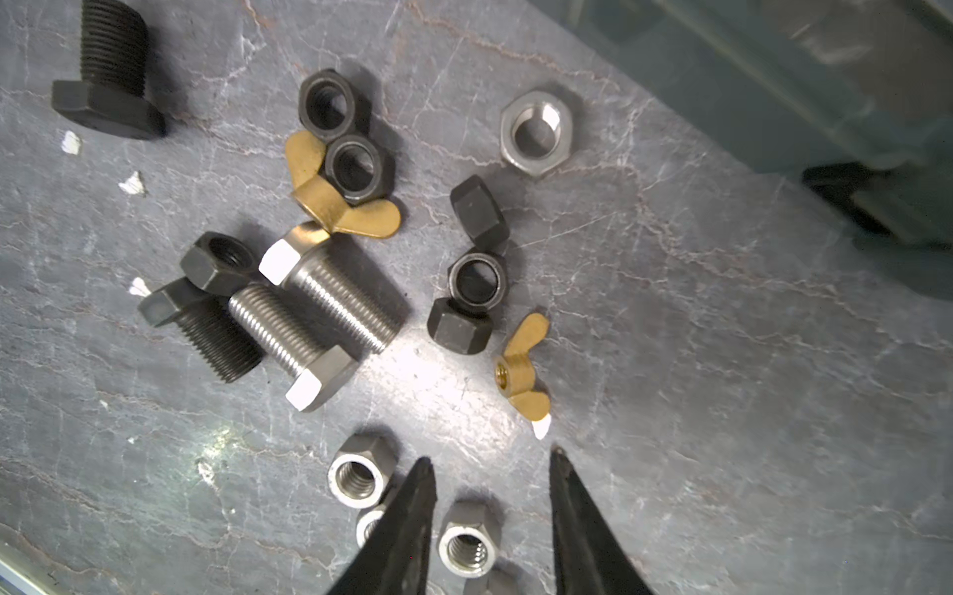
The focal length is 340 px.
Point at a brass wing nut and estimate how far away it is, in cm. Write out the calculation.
Pixel: (372, 219)
Edges: (285, 153), (385, 238)
Apparent size = sqrt((385 - 285)**2 + (238 - 153)**2) = 131 px
Real size ~ 4.5 cm
Depth = focal length * real size / apparent size = 340 * 4.5 / 131 = 11.7 cm
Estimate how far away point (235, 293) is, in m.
0.13
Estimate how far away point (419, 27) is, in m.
0.12
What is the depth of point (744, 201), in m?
0.12
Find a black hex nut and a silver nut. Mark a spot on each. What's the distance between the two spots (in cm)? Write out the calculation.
Black hex nut: at (471, 199), depth ~ 10.7 cm
Silver nut: at (362, 467), depth ~ 14.7 cm
Gap across the image ~ 11.1 cm
Depth gap = 14.7 - 10.7 = 4.0 cm
Distance = sqrt(gap across the image**2 + depth gap**2) = sqrt(11.1**2 + 4.0**2) = 11.8 cm
